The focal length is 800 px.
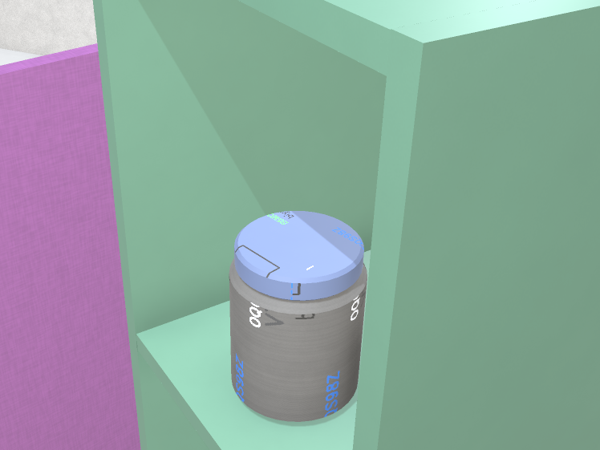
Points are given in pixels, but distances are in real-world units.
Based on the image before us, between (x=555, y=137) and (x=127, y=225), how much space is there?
0.968 feet

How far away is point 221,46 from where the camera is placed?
471 mm

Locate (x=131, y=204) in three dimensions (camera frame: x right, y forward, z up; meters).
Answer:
(-0.103, 0.486, 0.013)

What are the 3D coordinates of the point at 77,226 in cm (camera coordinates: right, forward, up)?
(-22.3, 79.4, -0.2)

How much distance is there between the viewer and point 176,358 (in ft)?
1.694

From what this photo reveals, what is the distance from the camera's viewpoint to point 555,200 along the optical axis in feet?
0.949

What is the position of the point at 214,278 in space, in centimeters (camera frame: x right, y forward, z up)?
(-5.9, 55.3, -3.7)

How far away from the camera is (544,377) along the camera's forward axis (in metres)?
0.349

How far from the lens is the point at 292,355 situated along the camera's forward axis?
0.438 m

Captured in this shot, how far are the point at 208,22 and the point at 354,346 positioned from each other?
205 millimetres

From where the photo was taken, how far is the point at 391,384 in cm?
28.5

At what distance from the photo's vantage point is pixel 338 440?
0.461 metres

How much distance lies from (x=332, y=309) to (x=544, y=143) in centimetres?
18.6

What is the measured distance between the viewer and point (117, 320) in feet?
2.900

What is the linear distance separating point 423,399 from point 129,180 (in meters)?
0.249

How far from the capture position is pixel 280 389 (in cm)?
45.2

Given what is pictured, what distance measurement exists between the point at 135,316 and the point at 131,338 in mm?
28

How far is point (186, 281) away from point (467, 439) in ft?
0.843
